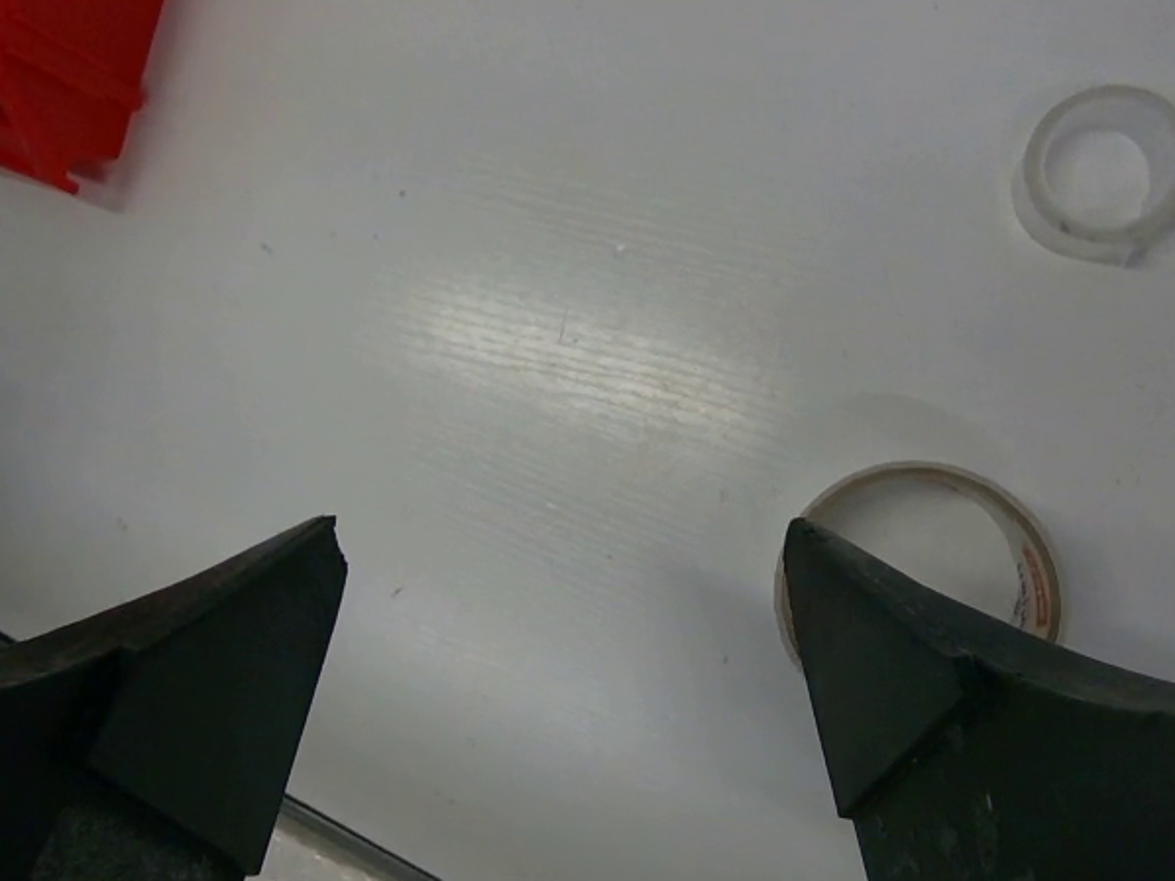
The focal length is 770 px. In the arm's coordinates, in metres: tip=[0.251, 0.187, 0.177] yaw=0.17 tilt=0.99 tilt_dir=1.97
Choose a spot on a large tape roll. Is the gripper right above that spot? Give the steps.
Large tape roll: pixel (1038, 602)
Where the gripper would land: (714, 520)
Offset right in the picture ≈ 0.108 m
Offset up in the picture ≈ -0.024 m
Picture right, in the arm's axes = (cos(yaw), sin(yaw)) = (cos(0.17), sin(0.17)) = (0.986, 0.169)
Picture up, in the arm's axes = (-sin(yaw), cos(yaw)) = (-0.169, 0.986)
Move = offset right · picture right + offset up · picture up = 0.108 · (0.986, 0.169) + (-0.024) · (-0.169, 0.986) = (0.111, -0.005) m
New position = tip + move = (0.251, 0.187) + (0.111, -0.005) = (0.362, 0.182) m
Distance to move = √(0.111² + (-0.005)²) = 0.111 m
Lined up (within 0.02 m)? 0.111 ≥ 0.02, so no
